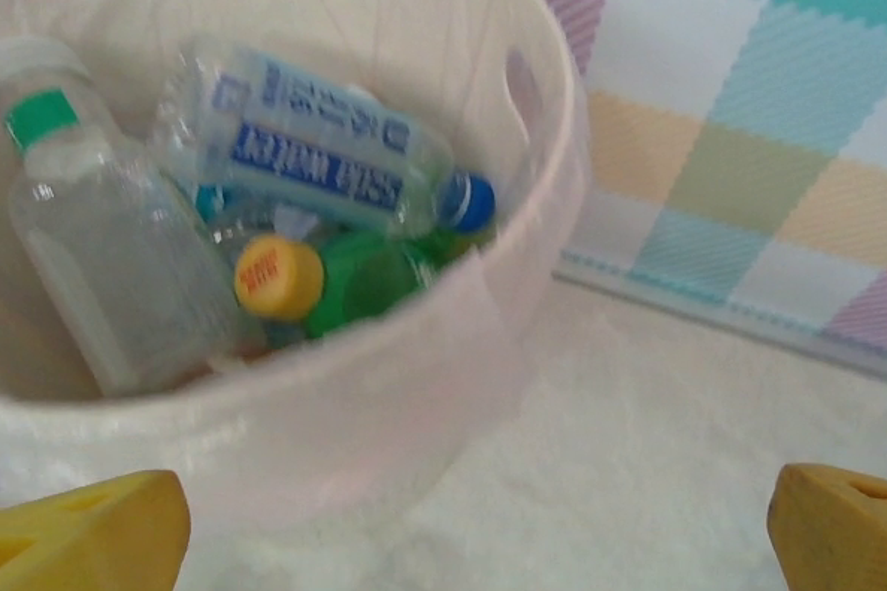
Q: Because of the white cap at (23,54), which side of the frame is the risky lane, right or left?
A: Left.
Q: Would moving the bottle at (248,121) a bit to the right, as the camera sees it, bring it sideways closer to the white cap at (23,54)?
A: No.
